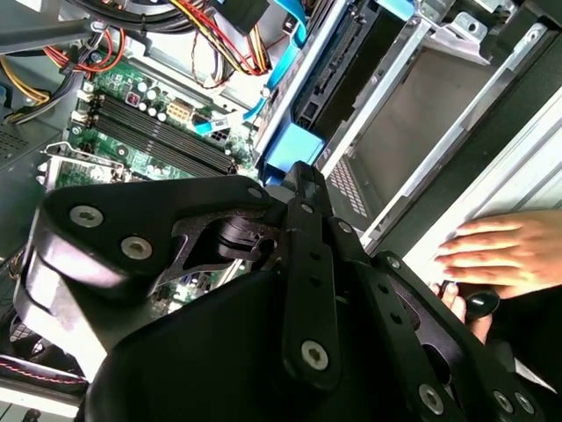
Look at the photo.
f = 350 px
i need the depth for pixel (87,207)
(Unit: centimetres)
About 7.5cm from the camera.
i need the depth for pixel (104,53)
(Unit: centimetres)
About 29.3cm from the camera.
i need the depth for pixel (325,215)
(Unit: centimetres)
About 13.1cm from the camera.
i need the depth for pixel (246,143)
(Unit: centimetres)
About 33.0cm from the camera.
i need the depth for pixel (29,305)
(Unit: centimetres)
About 7.7cm from the camera.
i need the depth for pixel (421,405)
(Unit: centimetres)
About 6.4cm from the camera.
